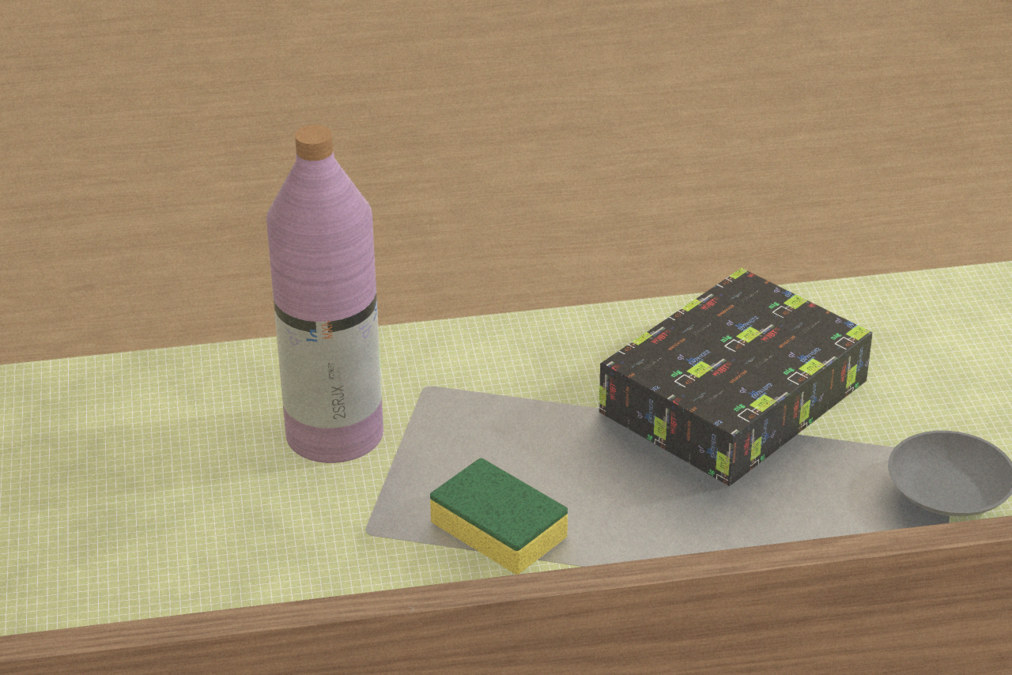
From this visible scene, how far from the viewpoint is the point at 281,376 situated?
1.816 metres

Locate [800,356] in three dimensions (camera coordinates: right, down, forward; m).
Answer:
(0.263, 0.017, 1.865)

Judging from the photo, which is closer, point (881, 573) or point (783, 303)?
point (881, 573)

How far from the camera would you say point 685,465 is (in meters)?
1.833

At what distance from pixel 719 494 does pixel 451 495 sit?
0.236 meters

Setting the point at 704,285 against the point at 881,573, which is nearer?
the point at 881,573

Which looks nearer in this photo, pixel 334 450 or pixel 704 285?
pixel 334 450

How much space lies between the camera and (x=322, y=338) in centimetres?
175.8

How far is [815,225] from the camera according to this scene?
361.8cm

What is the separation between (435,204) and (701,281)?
1.679ft

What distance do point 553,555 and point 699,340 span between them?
0.266m

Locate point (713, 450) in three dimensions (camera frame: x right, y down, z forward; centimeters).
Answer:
(17.9, 9.8, 180.3)

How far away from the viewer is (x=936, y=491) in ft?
5.900

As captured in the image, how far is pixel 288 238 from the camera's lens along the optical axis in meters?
1.706

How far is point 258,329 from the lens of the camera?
338.4 centimetres

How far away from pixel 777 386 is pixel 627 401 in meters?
0.134

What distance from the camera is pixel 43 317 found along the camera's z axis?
3415 mm
